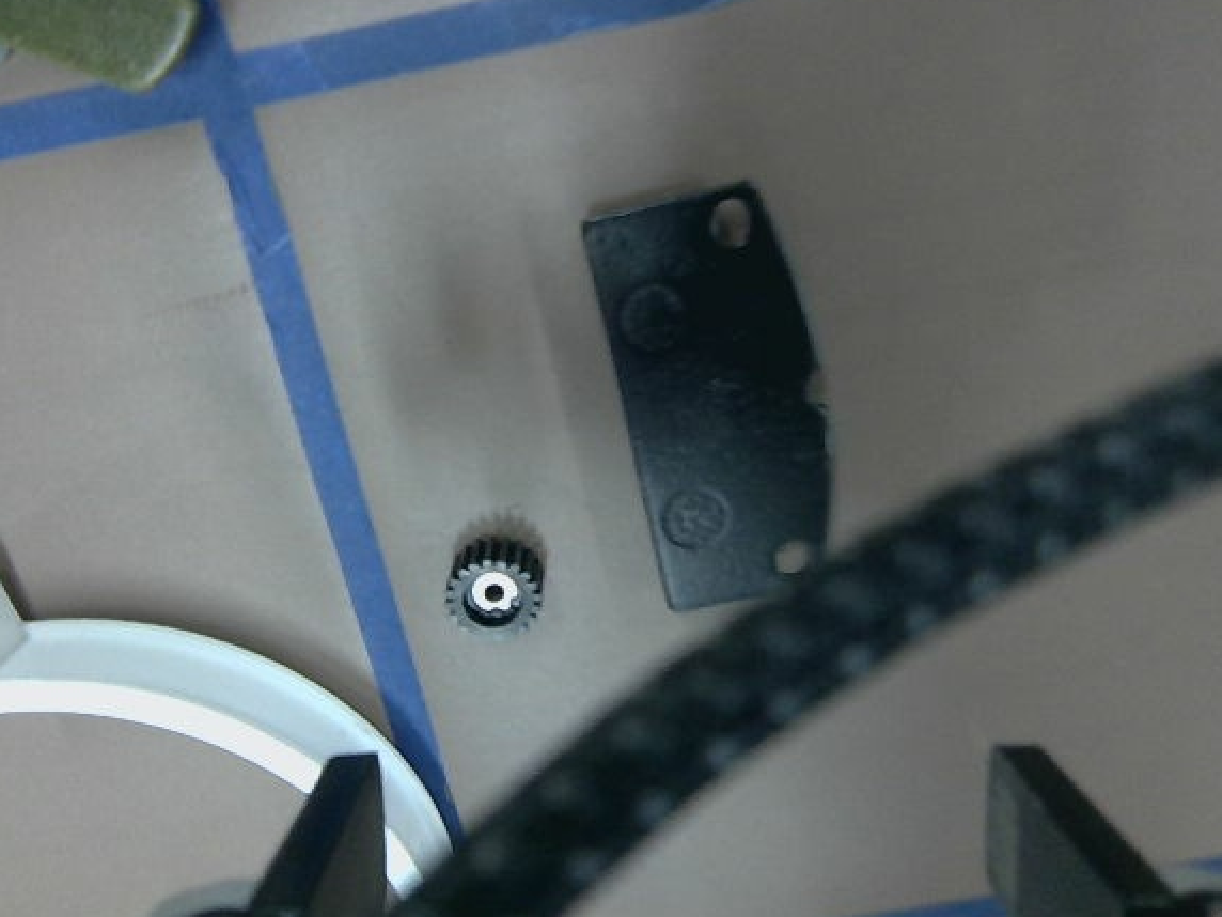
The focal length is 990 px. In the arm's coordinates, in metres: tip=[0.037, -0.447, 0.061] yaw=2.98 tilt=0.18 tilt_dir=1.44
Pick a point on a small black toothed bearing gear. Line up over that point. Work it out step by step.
Small black toothed bearing gear: at (494, 595)
Going straight down, the gripper lands at: (657, 595)
Error right in the picture ≈ -0.036 m
Error up in the picture ≈ -0.001 m
Picture right, in the arm's axes = (cos(yaw), sin(yaw)) = (cos(2.98), sin(2.98)) = (-0.987, 0.161)
Picture up, in the arm's axes = (-sin(yaw), cos(yaw)) = (-0.161, -0.987)
Move = error right × picture right + error up × picture up = -0.036 × (-0.987, 0.161) + (-0.001) × (-0.161, -0.987) = (0.036, -0.005) m
Goal = tip + move = (0.037, -0.447) + (0.036, -0.005) = (0.073, -0.452) m
Distance to move = √(0.036² + (-0.005)²) = 0.036 m
Lined up already (within 0.02 m)? 0.036 ≥ 0.02, so no
